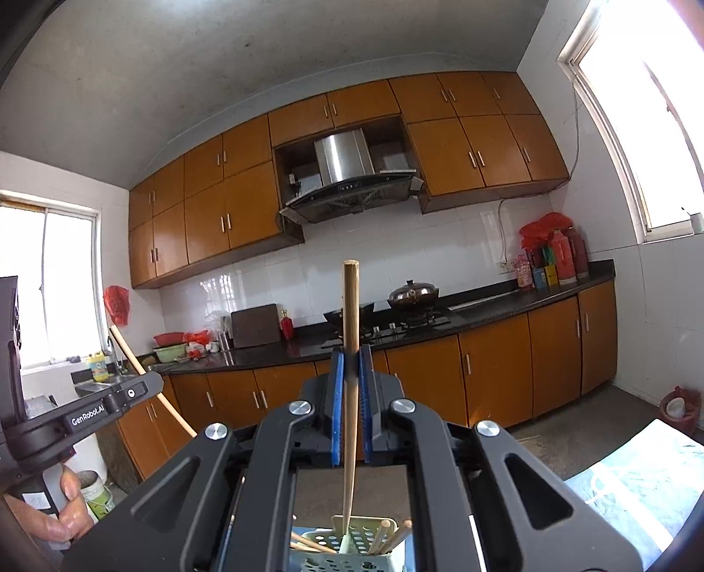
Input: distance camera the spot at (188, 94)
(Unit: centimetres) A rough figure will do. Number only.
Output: 140
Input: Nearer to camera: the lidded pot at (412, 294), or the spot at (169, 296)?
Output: lidded pot at (412, 294)
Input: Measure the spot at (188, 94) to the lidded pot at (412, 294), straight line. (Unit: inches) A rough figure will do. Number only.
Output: 86
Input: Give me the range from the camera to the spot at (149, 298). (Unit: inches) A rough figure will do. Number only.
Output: 82
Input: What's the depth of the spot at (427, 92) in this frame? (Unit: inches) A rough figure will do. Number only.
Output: 58
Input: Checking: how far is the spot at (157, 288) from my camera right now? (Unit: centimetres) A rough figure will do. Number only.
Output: 219
